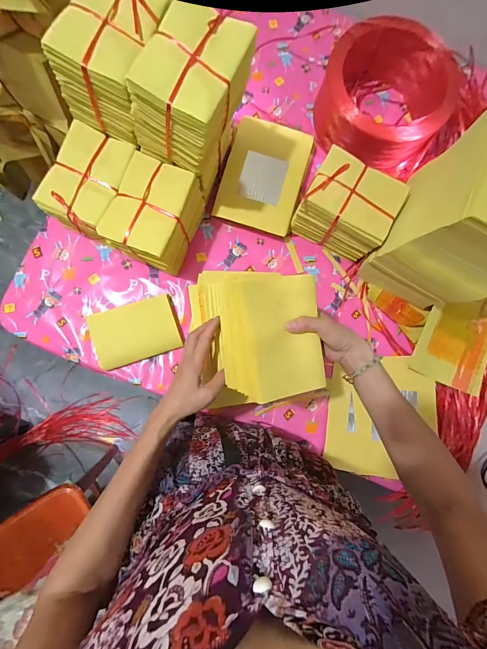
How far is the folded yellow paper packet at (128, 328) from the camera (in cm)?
62.5
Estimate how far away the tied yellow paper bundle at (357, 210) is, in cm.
62.5
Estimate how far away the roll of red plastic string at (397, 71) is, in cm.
67.0
